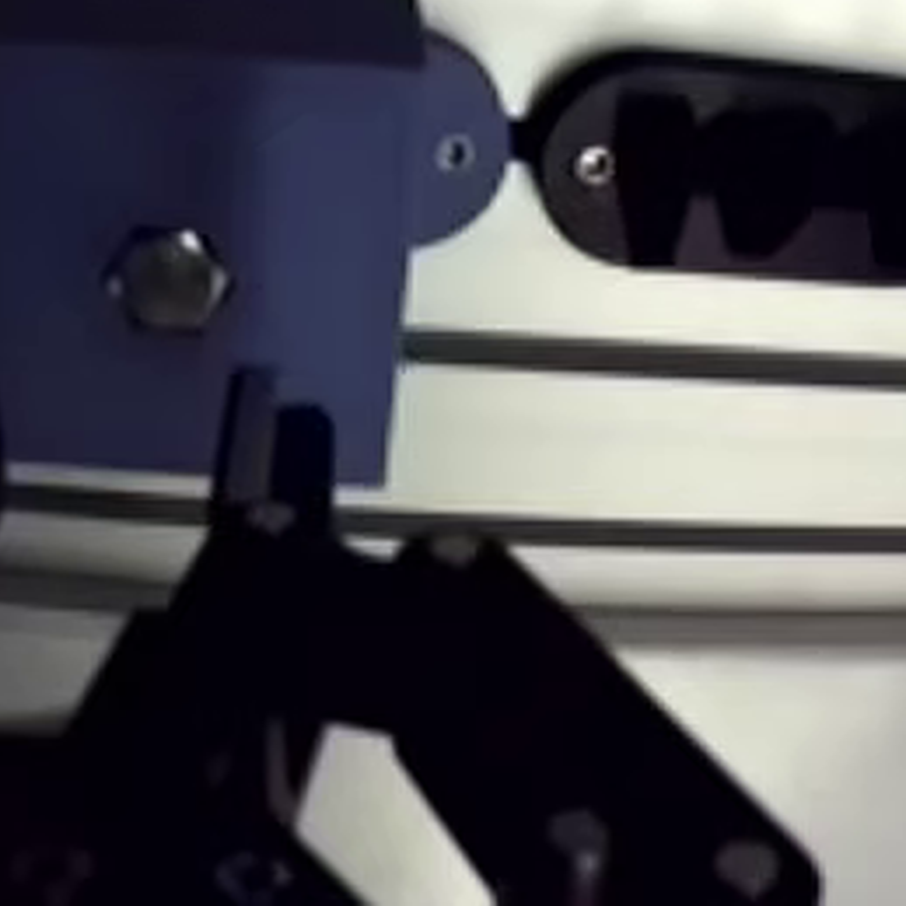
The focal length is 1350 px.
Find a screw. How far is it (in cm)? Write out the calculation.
Location: (173, 281)
Endpoints: (130, 242), (209, 321)
Span in the image = √((209 − 130)² + (321 − 242)²) = 112 px
Physical span ≈ 1.8 cm
Depth = focal length × physical span ÷ span in the image = 1350 × 1.8 ÷ 112 = 21.7 cm
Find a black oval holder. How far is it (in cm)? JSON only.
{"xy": [725, 169], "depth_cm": 23.9}
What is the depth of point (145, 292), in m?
0.21
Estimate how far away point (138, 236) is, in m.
0.20
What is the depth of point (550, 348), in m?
0.30
